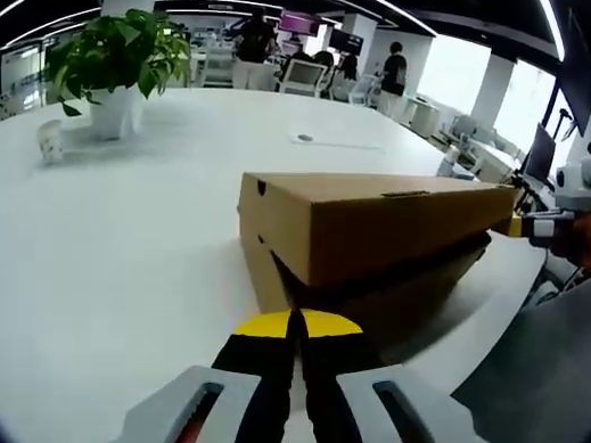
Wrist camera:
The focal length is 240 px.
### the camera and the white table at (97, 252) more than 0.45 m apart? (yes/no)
no

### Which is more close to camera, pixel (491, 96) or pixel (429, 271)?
pixel (429, 271)

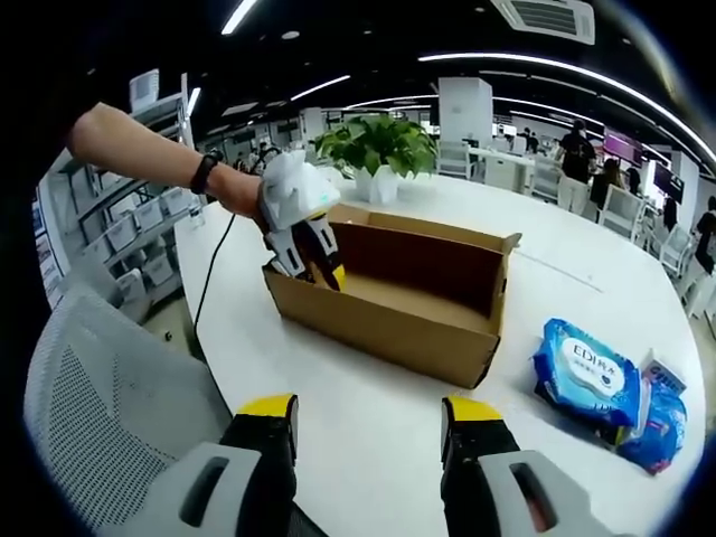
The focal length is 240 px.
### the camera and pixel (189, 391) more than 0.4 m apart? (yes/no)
no

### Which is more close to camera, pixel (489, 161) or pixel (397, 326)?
pixel (397, 326)

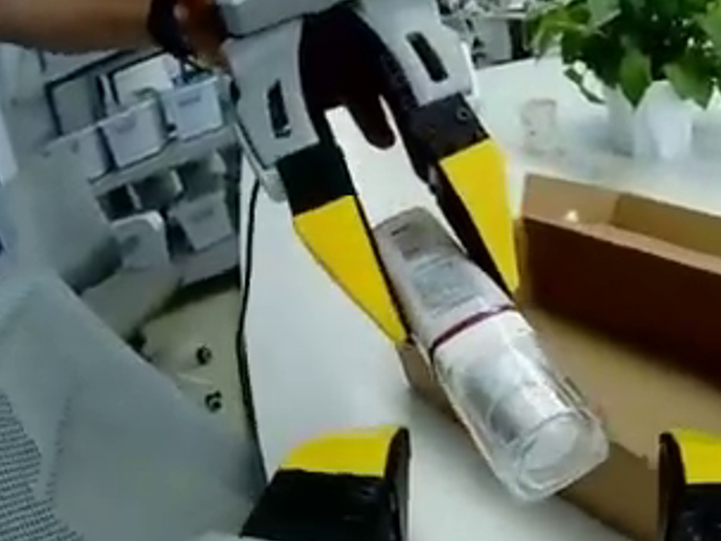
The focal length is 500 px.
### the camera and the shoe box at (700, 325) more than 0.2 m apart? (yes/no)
yes

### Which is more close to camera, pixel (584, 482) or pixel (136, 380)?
pixel (584, 482)

